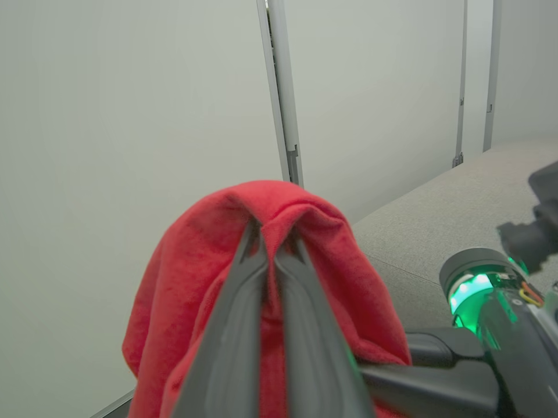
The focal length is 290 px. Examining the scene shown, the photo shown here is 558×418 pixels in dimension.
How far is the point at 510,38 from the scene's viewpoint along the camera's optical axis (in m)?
1.07

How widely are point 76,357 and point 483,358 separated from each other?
2.317ft

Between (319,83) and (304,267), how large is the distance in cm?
81.3

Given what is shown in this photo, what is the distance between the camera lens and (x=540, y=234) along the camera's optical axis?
0.08 m

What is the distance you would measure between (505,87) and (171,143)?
4.452ft

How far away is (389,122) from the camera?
1041 mm

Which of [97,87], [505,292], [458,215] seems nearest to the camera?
[505,292]

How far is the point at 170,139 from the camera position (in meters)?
0.58

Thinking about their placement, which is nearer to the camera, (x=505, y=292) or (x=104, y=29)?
(x=505, y=292)

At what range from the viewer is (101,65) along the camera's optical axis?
18.87 inches

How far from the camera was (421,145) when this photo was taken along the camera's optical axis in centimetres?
121.9

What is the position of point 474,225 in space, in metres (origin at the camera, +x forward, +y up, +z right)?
(0.519, -0.031, 0.360)

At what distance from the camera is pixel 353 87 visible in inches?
34.66

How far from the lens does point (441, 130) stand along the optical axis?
1.30 metres

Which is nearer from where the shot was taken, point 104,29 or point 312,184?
point 104,29

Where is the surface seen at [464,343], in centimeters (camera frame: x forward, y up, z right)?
(11.0, -5.3, 7.3)

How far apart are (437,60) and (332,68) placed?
0.64 metres

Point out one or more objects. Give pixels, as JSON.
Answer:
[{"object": "cloth", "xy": [185, 279]}]
